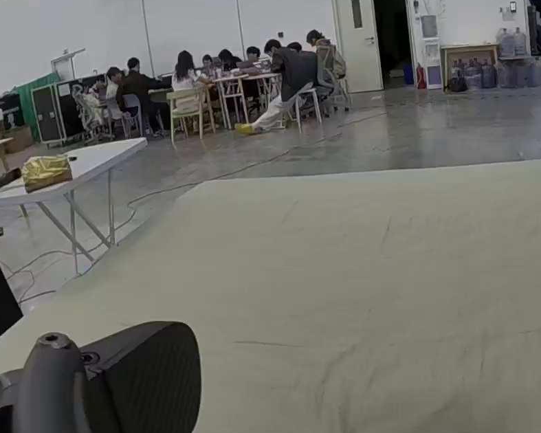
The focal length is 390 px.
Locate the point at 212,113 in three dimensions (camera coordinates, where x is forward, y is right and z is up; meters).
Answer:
(6.000, -0.941, 1.558)

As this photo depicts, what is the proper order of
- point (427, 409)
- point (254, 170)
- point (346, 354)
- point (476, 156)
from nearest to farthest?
point (427, 409) → point (346, 354) → point (476, 156) → point (254, 170)

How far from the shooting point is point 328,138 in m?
4.283

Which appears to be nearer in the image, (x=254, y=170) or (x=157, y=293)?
(x=157, y=293)

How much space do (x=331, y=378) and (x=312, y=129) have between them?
4430 millimetres

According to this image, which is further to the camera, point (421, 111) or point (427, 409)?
point (421, 111)

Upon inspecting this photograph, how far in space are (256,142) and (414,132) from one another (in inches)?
73.96

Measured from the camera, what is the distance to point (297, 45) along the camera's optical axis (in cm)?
532.9

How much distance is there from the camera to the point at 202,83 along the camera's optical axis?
17.723 feet

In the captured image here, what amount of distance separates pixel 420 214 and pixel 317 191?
0.424 metres

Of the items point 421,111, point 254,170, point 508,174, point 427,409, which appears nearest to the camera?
point 427,409

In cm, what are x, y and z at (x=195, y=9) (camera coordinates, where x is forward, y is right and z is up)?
(734.9, -177.1, 410.8)

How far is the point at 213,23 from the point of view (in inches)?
288.22

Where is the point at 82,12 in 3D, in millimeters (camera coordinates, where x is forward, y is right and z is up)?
(8533, -5128, 4704)

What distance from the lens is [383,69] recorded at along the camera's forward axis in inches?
270.30

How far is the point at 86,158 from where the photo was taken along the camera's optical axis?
139.4cm

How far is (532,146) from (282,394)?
3163mm

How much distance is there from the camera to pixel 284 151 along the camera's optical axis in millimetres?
4091

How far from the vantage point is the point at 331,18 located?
6423 millimetres

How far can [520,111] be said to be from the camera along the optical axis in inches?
149.95

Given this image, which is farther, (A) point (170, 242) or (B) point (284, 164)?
(B) point (284, 164)

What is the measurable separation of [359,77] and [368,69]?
23.2cm

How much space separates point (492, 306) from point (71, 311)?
3.107ft
